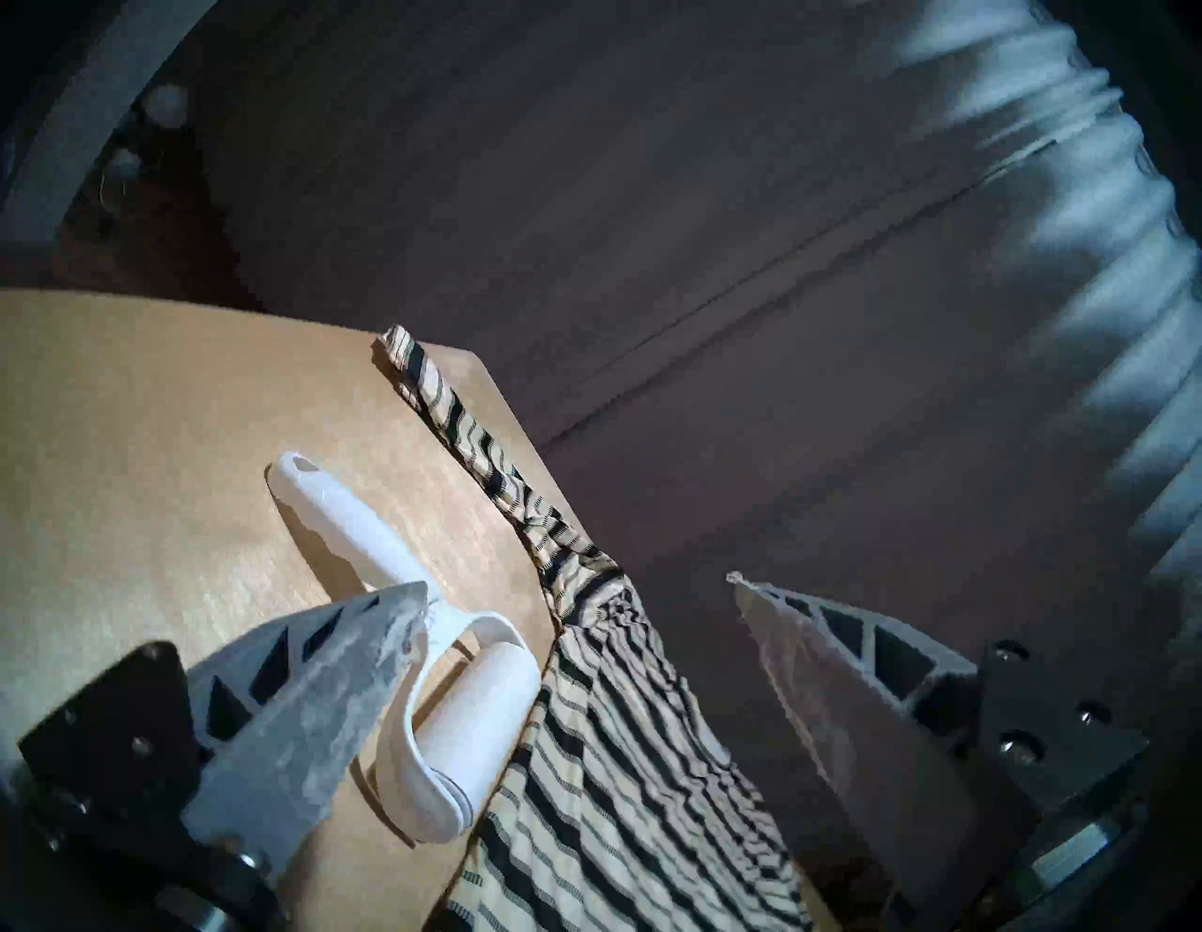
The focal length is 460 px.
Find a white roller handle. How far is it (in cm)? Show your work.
Pixel: (323, 503)
Edges: (334, 554), (374, 512)
Size in the image = sqrt((374 - 334)^2 + (554 - 512)^2) = 58 px
Actual size ≈ 2.7 cm
Depth = focal length * actual size / size in the image = 460 * 2.7 / 58 = 21.4 cm
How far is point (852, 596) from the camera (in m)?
1.119
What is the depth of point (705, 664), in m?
1.218
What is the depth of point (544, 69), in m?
1.054
